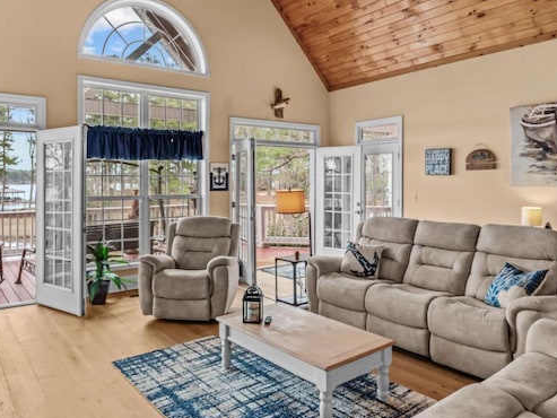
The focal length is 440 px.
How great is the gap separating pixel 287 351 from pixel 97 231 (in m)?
3.58

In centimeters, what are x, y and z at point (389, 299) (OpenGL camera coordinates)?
(90, -74, -362)

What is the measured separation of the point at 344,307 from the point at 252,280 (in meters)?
2.17

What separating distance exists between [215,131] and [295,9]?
2.28 metres

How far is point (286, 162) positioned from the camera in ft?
35.2

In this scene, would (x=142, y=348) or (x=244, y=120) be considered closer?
(x=142, y=348)

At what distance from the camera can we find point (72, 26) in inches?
193

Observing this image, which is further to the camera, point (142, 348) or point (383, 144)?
point (383, 144)

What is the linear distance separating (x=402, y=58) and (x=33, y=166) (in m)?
6.39

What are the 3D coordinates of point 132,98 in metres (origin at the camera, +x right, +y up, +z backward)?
(-1.87, 1.41, -5.48)

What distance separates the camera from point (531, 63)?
537 cm

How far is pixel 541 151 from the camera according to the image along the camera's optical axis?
17.3 ft

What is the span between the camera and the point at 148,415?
255cm

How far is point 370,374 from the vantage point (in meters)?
3.18

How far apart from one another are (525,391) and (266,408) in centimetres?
141

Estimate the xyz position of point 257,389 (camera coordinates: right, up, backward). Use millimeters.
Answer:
(-147, -1208, -2903)

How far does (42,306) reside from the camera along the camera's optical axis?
4.65 meters

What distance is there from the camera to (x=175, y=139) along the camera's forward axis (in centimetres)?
565

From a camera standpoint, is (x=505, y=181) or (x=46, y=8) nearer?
(x=46, y=8)

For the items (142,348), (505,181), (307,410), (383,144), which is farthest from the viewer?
(383,144)

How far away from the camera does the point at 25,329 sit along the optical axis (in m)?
3.92

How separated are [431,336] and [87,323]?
3128 millimetres

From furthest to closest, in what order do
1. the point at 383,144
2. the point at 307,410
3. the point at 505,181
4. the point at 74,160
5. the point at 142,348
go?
1. the point at 383,144
2. the point at 505,181
3. the point at 74,160
4. the point at 142,348
5. the point at 307,410
